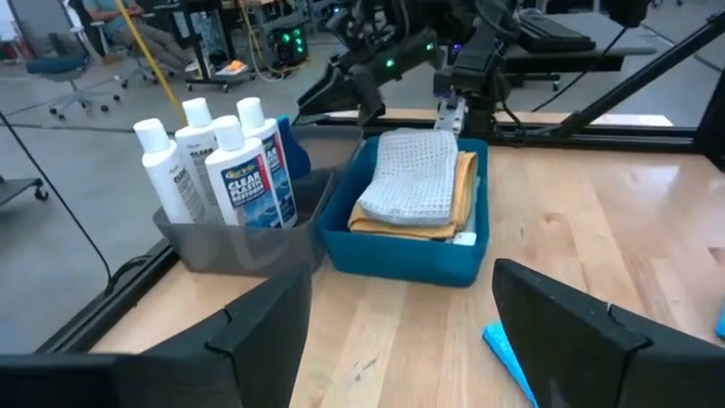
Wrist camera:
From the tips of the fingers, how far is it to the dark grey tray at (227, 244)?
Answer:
Around 13.6 inches
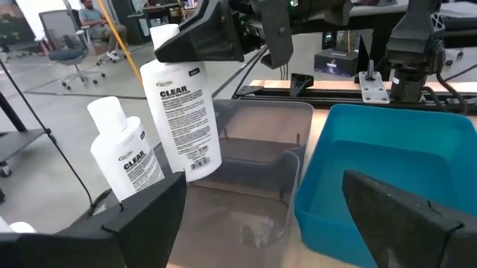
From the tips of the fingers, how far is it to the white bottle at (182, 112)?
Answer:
Around 7.3 inches
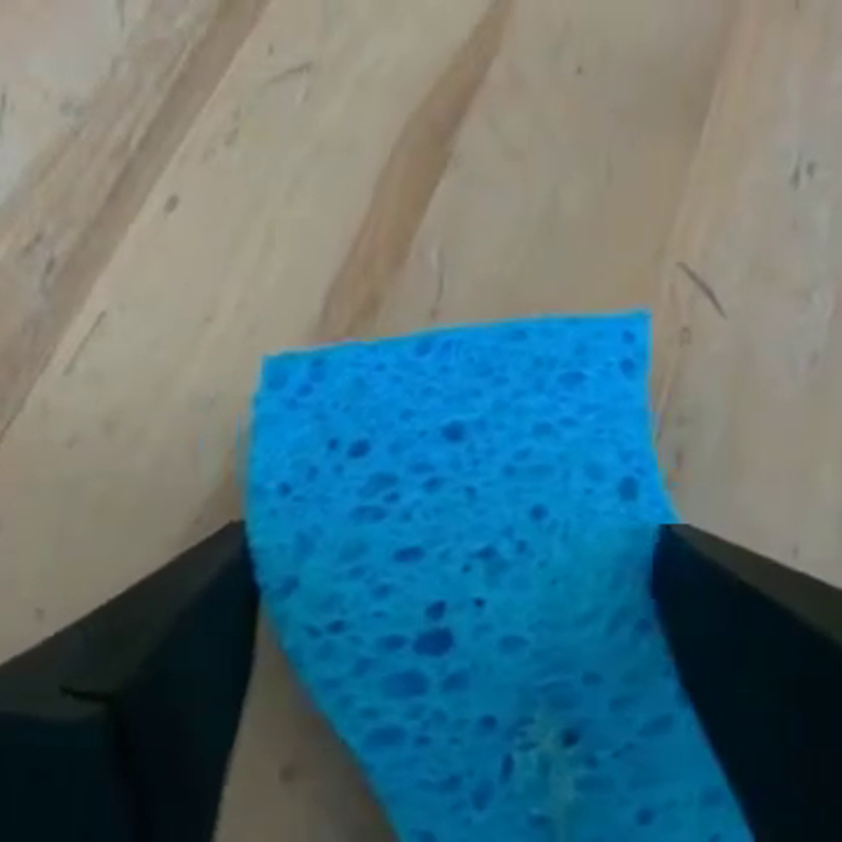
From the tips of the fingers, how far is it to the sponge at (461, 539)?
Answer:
Around 0.4 inches
